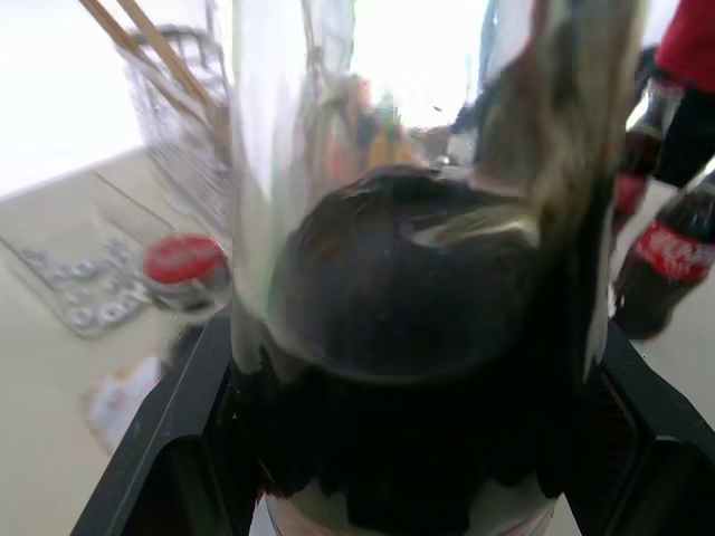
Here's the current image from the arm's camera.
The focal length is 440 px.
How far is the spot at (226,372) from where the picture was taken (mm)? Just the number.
66
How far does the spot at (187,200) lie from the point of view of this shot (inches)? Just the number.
18.1
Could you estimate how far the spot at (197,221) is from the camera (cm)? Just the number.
45.8
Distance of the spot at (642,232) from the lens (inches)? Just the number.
13.8
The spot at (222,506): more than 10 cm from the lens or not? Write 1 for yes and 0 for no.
0
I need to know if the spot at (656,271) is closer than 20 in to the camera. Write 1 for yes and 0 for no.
1
